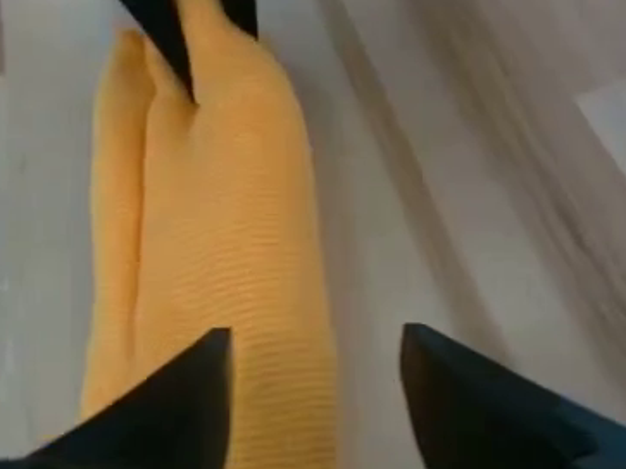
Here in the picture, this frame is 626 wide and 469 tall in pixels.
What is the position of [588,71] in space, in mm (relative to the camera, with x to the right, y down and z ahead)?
(78, -46, 167)

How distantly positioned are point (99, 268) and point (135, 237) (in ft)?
0.049

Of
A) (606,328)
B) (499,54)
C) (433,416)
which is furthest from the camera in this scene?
(499,54)

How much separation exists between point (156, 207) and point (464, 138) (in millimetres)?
90

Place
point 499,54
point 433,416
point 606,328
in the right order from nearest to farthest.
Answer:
point 433,416
point 606,328
point 499,54

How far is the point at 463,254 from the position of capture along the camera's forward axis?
5.95 inches

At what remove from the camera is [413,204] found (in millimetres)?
160

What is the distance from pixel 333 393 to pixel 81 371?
0.081 metres

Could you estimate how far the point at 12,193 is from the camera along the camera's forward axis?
194mm

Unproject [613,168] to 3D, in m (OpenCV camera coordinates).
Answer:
(0.078, -0.017, 0.153)

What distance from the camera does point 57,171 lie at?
19.3cm

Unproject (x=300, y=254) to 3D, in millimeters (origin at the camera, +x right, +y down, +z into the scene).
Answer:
(-3, 5, 138)

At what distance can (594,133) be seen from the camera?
158 millimetres

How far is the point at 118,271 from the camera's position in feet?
0.500

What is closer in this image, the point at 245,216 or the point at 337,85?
the point at 245,216

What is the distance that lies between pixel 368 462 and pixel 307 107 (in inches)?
4.21

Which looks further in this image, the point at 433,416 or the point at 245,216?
the point at 245,216

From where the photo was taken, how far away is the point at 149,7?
0.161 m

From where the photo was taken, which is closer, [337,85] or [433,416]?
[433,416]

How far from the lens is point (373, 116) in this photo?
174mm

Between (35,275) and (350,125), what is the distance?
114 millimetres

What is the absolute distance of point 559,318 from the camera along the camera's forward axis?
14.0cm
